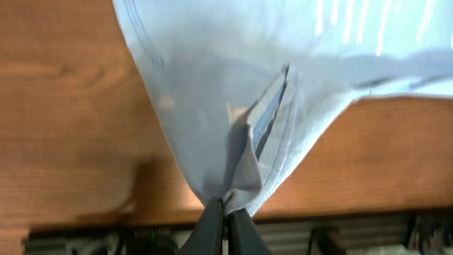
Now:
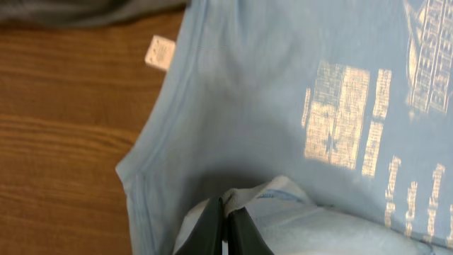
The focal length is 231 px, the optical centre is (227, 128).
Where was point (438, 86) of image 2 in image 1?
out of view
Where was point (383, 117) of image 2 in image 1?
out of view
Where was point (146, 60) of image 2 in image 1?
out of view
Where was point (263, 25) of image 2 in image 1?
out of view
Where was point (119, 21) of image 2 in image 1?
out of view
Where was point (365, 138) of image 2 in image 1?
out of view
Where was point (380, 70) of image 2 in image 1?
out of view
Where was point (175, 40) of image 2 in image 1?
out of view
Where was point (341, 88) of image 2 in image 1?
out of view
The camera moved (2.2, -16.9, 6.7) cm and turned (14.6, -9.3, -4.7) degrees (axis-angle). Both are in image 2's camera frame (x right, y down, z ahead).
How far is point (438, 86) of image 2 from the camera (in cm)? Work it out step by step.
In image 1: out of view, so can't triangulate
Depth by eye ≈ 21.3 cm
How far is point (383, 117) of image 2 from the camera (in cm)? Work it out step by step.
In image 1: out of view, so can't triangulate
Depth by eye ≈ 21.4 cm
